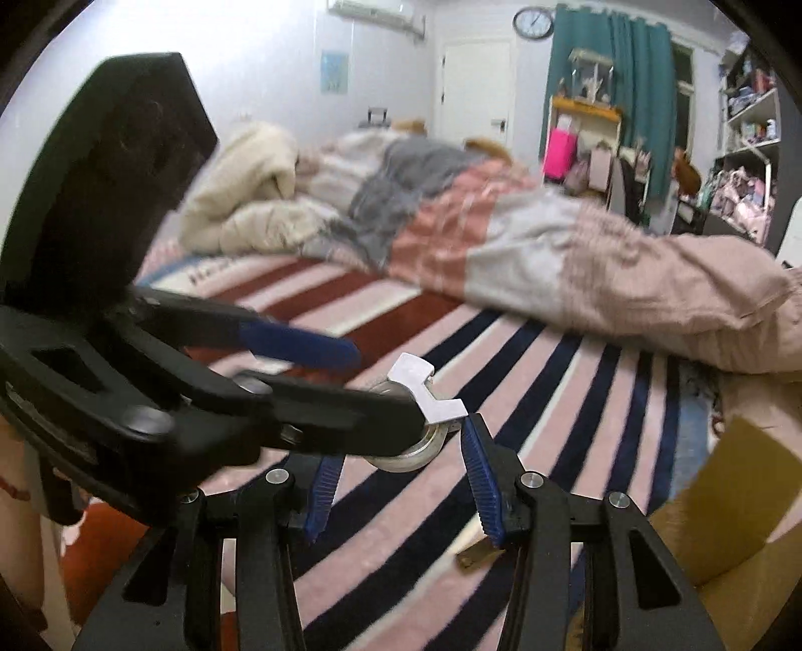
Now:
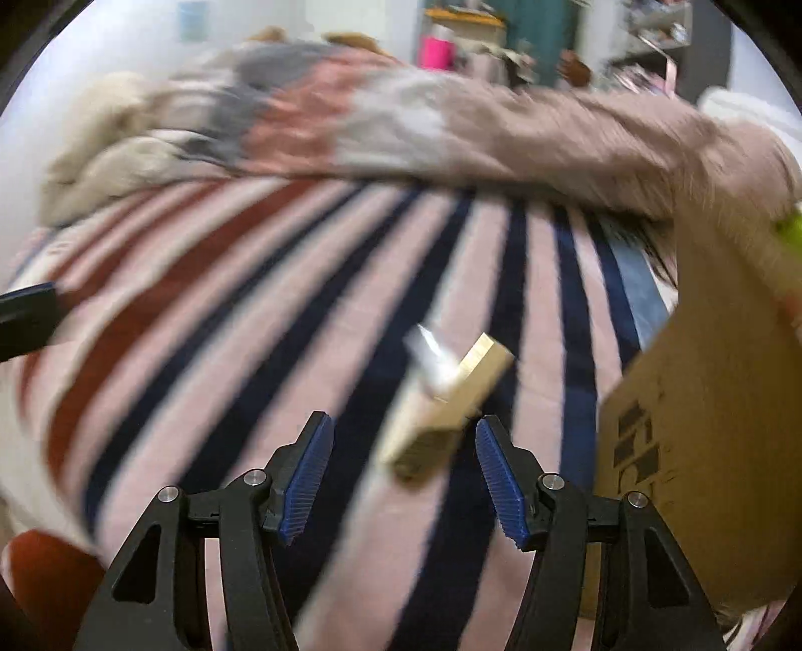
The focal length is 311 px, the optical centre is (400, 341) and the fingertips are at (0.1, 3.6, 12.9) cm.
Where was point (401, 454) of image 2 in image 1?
[467, 550]
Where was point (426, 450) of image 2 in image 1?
[484, 551]
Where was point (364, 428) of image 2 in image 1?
[451, 528]
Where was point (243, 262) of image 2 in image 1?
[381, 373]
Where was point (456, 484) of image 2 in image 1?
[493, 576]
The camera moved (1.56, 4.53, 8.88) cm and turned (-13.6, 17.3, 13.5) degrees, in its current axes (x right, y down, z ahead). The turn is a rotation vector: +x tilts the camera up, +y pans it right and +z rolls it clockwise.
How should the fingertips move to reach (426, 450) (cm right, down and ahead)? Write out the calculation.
In image 1: (484, 551)
Lens distortion: too large to triangulate
Depth by eye ≈ 15.5 cm
Right of the camera ≈ 1.4 cm
Down from the camera ≈ 5.7 cm
Offset = (right, down, depth) - fingertips = (1.4, 5.7, 15.5) - (0.1, 3.6, 12.9) = (1.3, 2.1, 2.6) cm
Between the fingers? no
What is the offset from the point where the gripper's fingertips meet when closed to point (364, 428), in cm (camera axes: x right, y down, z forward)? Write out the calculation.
In image 1: (451, 528)
Lens distortion: too large to triangulate
Depth by eye ≈ 17.1 cm
Right of the camera = (x - centre x) * depth / focal length = (364 - 400) * 17.1 / 311 = -2.0 cm
Down from the camera = (y - centre y) * depth / focal length = (428 - 341) * 17.1 / 311 = 4.8 cm
Offset = (right, down, depth) - fingertips = (-2.0, 4.8, 17.1) - (0.1, 3.6, 12.9) = (-2.1, 1.2, 4.2) cm
Between the fingers? no
